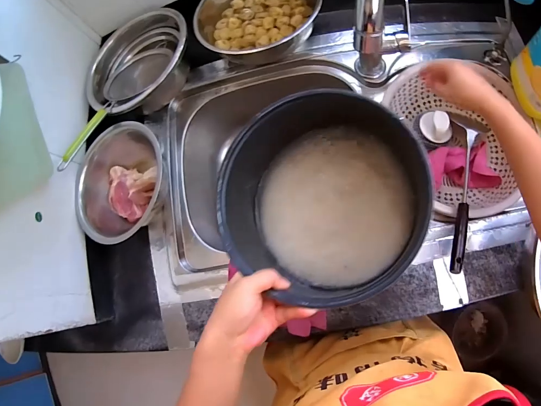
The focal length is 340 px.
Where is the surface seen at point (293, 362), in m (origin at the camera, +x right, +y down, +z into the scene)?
(0.029, 0.252, 0.491)

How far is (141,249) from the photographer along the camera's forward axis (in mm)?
603

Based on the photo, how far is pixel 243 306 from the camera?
0.317 m

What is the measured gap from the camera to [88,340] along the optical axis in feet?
1.963

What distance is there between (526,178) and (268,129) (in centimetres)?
33.3

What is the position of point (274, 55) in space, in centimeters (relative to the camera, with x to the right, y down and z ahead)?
(-0.3, -26.9, 57.5)

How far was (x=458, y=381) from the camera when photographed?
7.86 inches

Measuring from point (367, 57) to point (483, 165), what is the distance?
29.7 cm

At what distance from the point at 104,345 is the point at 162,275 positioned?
0.214 m

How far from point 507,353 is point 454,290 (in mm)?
835

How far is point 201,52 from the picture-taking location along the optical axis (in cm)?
73.5

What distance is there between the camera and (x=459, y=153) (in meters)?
0.560

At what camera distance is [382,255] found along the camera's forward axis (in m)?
0.414

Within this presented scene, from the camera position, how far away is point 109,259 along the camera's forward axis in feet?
1.996

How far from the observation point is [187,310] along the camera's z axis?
0.562 meters

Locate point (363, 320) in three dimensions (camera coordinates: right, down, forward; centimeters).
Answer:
(14.1, 18.4, 48.7)
